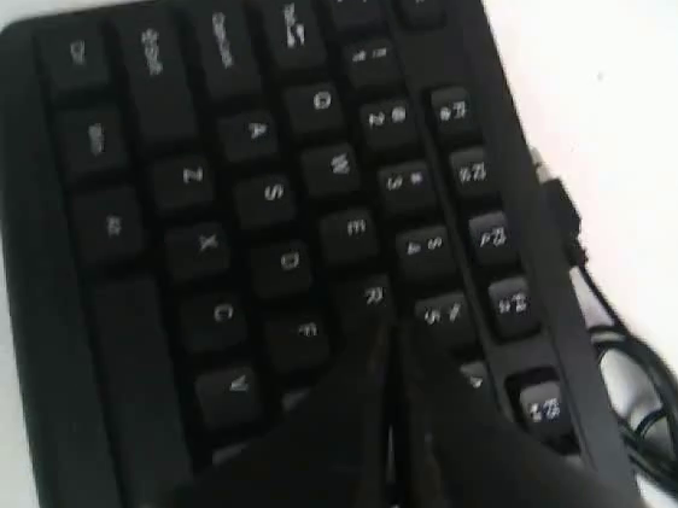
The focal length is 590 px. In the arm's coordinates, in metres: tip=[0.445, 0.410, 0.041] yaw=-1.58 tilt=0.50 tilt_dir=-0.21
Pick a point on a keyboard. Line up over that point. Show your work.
Keyboard: pixel (258, 170)
Where the gripper would land: (374, 373)
Error right in the picture ≈ -0.031 m
Error up in the picture ≈ 0.052 m
Picture right, in the arm's axes = (cos(yaw), sin(yaw)) = (cos(-1.58), sin(-1.58)) = (-0.009, -1.000)
Picture up, in the arm's axes = (-sin(yaw), cos(yaw)) = (1.000, -0.009)
Move = error right × picture right + error up × picture up = -0.031 × (-0.009, -1.000) + 0.052 × (1.000, -0.009) = (0.052, 0.031) m
Target = tip + move = (0.445, 0.410) + (0.052, 0.031) = (0.497, 0.441) m
Distance to move = √(0.052² + 0.031²) = 0.061 m
Lined up before the move (within 0.02 m)? 0.061 ≥ 0.02, so no
